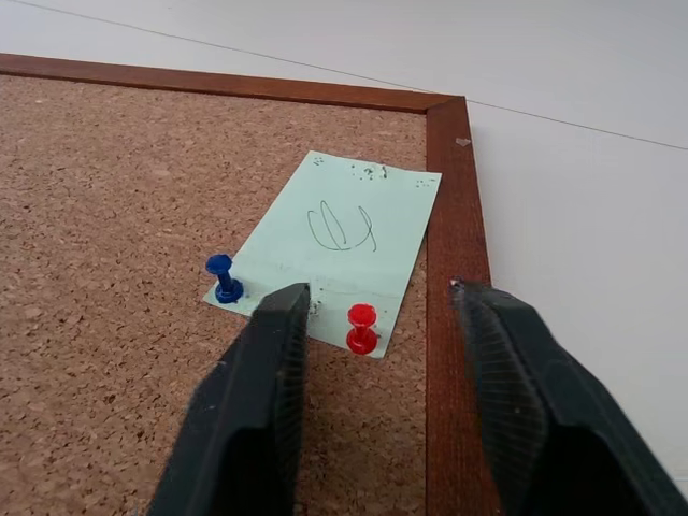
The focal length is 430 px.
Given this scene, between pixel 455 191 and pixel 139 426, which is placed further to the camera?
pixel 455 191

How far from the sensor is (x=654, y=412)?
0.357 feet

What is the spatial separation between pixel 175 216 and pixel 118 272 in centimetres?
2.6

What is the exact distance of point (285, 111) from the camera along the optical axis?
18.6 cm

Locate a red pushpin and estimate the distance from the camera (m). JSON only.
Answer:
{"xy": [362, 328], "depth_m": 0.102}

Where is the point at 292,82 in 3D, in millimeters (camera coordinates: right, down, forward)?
(-22, -84, 201)

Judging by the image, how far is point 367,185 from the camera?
150mm

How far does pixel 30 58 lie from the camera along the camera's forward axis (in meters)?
0.21

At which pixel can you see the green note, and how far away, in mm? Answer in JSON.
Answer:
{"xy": [342, 242], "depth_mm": 130}

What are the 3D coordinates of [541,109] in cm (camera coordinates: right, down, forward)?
(10.7, -8.0, 22.3)

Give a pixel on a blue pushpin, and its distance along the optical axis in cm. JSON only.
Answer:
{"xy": [224, 280], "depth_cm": 10.9}

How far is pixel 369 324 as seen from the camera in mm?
98

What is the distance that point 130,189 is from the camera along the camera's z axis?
14.4 centimetres

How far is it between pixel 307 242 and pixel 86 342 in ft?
0.21

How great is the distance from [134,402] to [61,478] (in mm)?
18

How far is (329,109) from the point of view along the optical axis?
0.622 feet

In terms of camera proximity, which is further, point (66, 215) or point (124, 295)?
point (66, 215)

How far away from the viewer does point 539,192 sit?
172 mm

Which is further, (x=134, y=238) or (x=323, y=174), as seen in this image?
(x=323, y=174)

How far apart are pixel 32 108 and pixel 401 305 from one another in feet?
0.59
